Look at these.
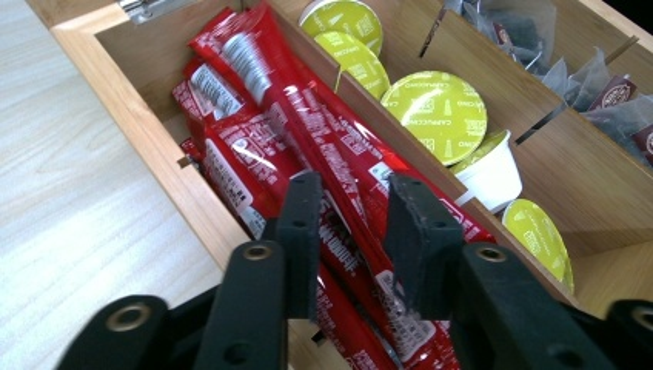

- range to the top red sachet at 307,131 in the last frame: 0.13 m.
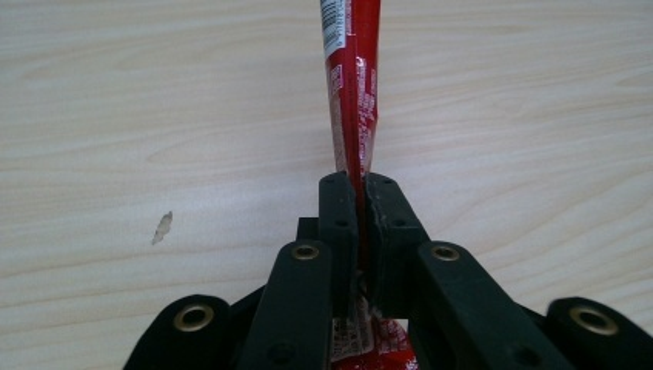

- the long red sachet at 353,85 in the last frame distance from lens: 0.10 m.
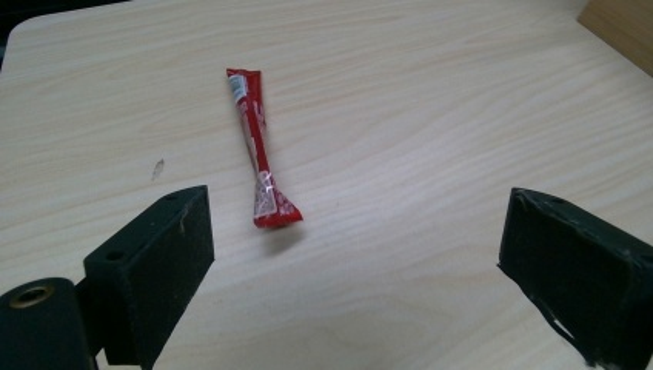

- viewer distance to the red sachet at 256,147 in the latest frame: 0.20 m.
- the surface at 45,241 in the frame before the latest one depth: 0.15 m.
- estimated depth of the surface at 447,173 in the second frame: 0.17 m.
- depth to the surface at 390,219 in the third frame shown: 0.20 m.
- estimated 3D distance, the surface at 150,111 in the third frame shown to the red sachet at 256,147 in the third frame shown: 0.11 m.
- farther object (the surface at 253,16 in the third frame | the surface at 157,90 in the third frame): The surface at 253,16 in the third frame.
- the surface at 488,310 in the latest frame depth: 0.17 m.
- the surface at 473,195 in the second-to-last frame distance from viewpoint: 0.17 m.
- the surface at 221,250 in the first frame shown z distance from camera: 0.10 m.
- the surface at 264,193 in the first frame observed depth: 0.11 m.
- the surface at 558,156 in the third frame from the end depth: 0.16 m.
